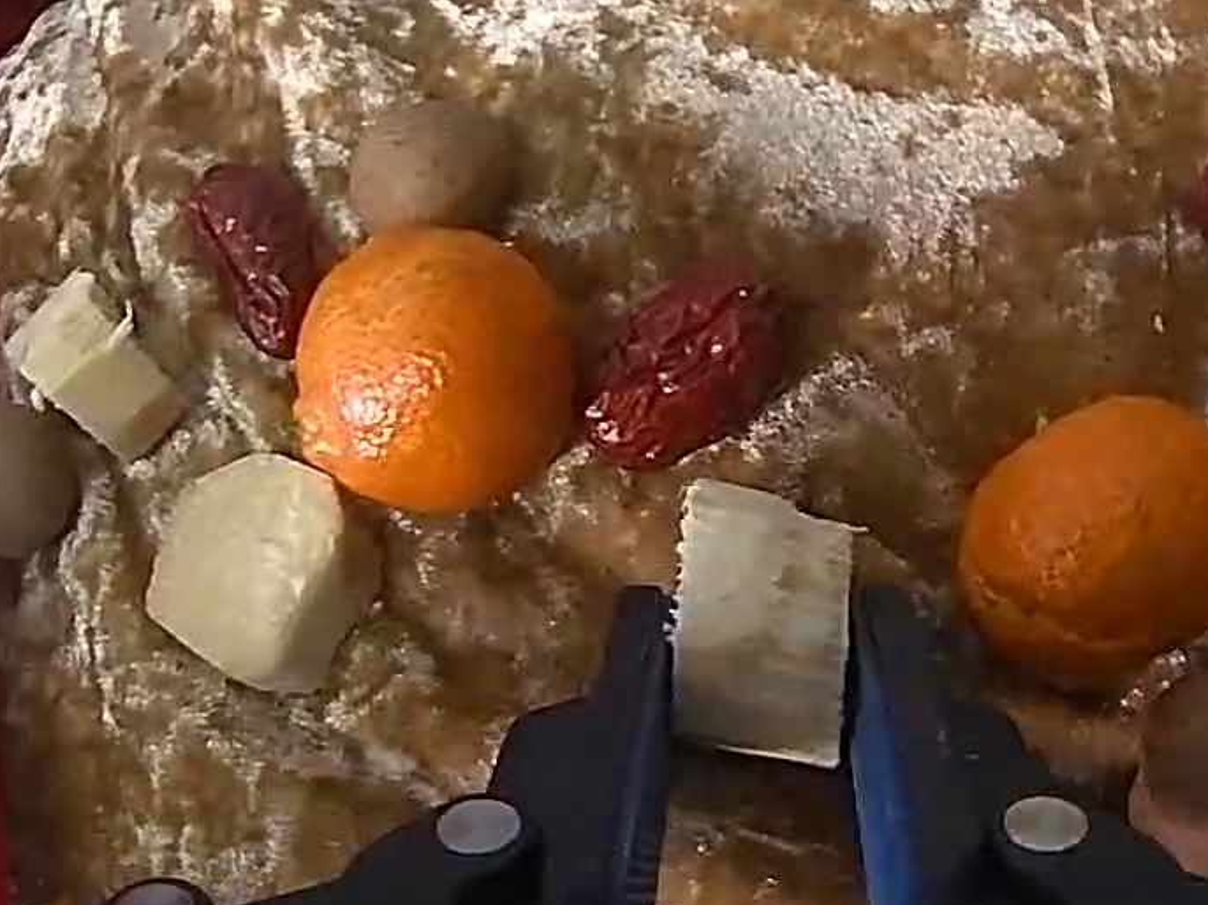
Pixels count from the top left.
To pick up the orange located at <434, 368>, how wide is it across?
About 1.3 inches
